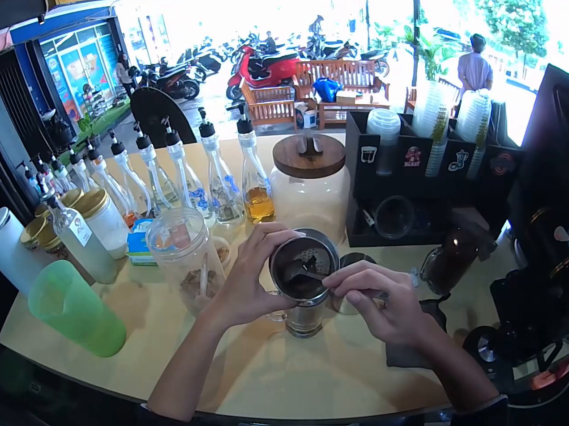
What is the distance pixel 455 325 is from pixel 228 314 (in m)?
0.423

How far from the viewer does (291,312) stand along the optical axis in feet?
1.296

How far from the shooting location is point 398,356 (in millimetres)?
372

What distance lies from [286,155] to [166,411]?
424 mm

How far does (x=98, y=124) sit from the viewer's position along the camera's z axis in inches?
169.68

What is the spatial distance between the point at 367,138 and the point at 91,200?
0.592 meters

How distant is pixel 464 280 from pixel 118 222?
0.775 metres

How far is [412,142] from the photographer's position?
438 mm

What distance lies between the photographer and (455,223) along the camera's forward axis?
0.471m

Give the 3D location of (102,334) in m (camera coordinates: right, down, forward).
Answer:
(-0.319, 0.213, 0.373)

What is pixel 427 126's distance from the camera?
44.4 centimetres

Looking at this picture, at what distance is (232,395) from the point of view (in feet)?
1.171

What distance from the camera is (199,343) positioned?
11.27 inches

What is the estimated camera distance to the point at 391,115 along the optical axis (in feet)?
1.487

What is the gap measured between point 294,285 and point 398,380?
250 millimetres

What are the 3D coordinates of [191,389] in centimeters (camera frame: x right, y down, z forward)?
(-11.0, 22.0, 27.6)

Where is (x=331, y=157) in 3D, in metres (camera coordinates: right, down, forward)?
(0.077, -0.092, 0.440)

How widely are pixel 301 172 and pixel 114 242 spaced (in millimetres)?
447
